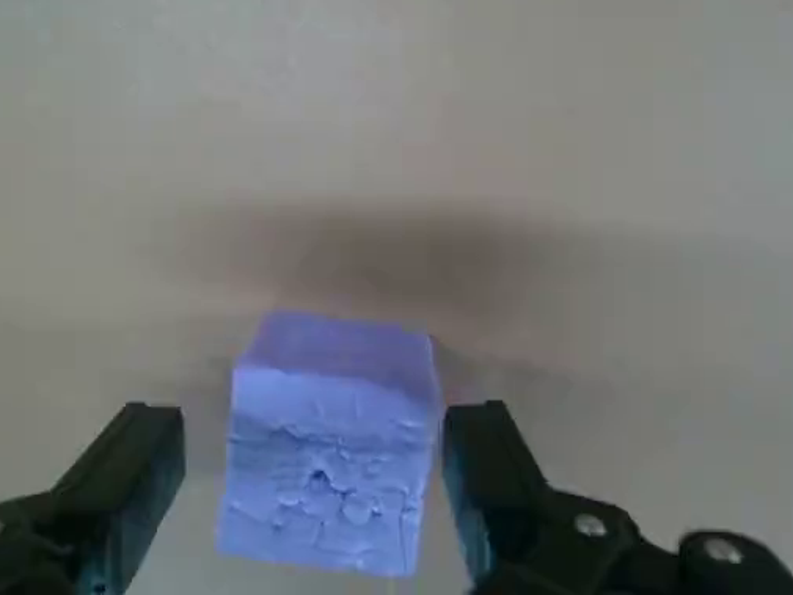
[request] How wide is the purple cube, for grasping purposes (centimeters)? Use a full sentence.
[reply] To grasp the purple cube, the gripper must open about 5.7 centimetres.
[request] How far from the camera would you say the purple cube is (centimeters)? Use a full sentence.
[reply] The camera sees the purple cube at a depth of 17.0 centimetres.
